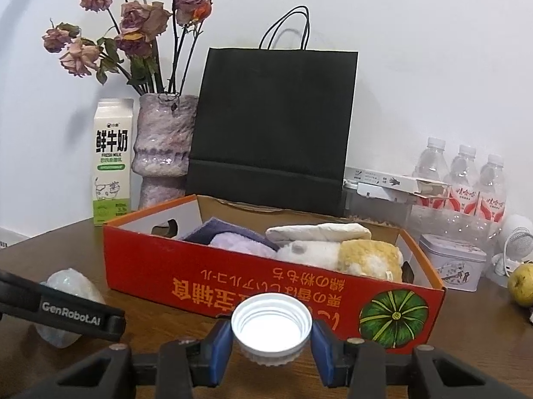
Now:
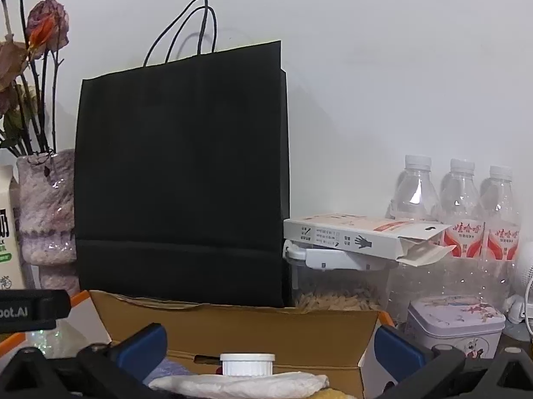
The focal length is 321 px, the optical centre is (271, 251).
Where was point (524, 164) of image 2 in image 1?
[517, 158]
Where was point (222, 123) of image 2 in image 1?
[315, 97]
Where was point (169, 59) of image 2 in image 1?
[272, 44]
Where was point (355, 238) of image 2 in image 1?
[389, 179]
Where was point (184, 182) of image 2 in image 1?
[284, 129]
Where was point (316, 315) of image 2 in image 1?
hidden
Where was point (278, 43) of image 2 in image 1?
[356, 53]
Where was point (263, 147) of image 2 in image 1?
[339, 115]
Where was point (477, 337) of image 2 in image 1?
[464, 261]
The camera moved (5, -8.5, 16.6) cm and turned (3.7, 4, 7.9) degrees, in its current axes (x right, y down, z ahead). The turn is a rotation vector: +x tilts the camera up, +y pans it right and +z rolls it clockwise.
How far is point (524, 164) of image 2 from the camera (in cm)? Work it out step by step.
Match in image 1: (517, 158)
Lens distortion: too large to triangulate
Depth ≈ 34.0 cm
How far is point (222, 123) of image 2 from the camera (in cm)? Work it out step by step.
Match in image 1: (315, 97)
Lens distortion: too large to triangulate
Depth ≈ 28.3 cm
